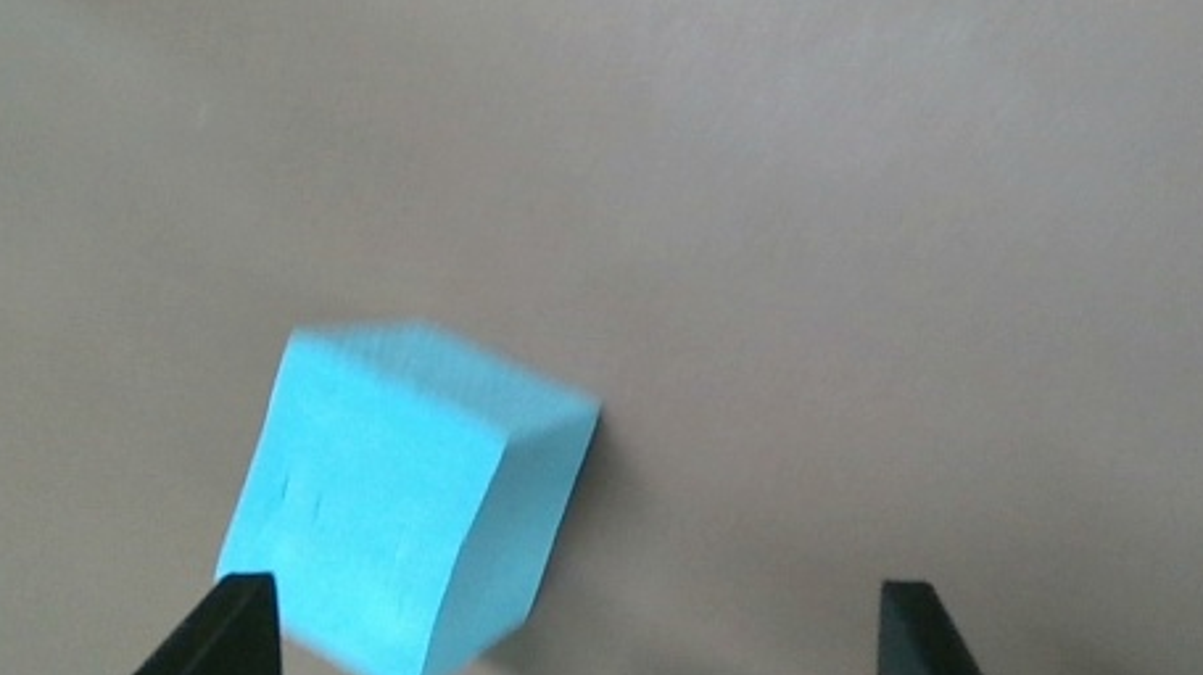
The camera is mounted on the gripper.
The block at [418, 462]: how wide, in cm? 8
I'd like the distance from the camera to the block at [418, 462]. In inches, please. 9
